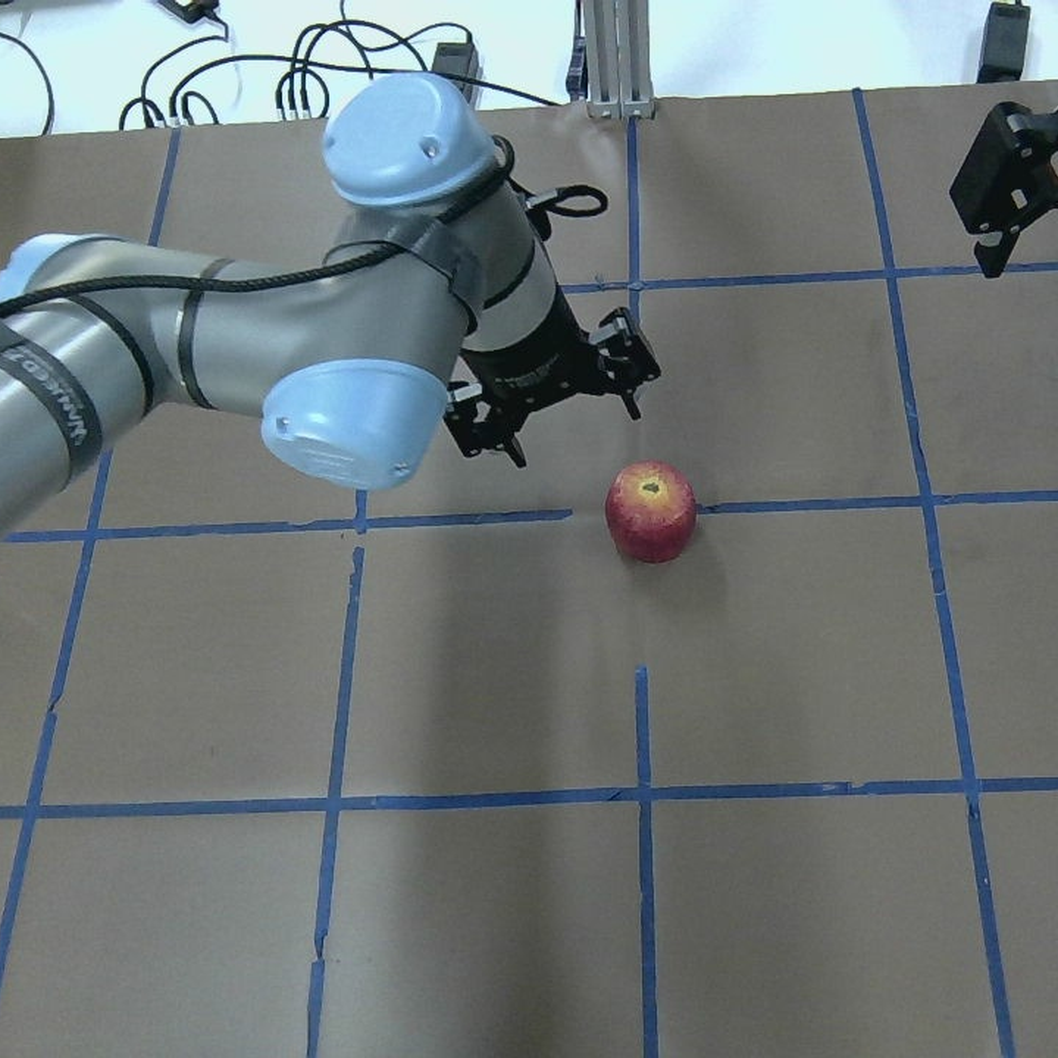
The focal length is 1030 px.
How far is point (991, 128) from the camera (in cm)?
47.4
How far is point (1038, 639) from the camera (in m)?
0.82
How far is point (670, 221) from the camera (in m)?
1.01
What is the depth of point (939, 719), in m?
0.80
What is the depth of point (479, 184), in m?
0.50
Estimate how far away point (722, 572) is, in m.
0.86
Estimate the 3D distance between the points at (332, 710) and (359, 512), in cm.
17.7
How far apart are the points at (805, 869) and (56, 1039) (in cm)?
55.5
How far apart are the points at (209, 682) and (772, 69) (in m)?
0.91
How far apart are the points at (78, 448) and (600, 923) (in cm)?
49.7
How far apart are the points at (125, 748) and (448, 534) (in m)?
0.31
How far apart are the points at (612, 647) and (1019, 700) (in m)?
0.32
